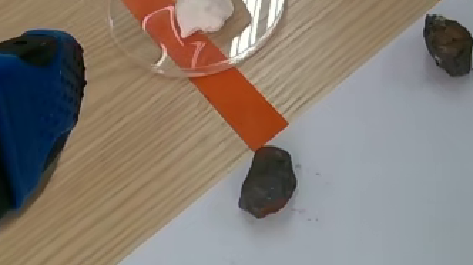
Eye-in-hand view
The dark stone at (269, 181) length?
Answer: 2.7 centimeters
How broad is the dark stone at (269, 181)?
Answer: 1.9 centimeters
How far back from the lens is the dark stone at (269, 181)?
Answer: 21.1 centimeters
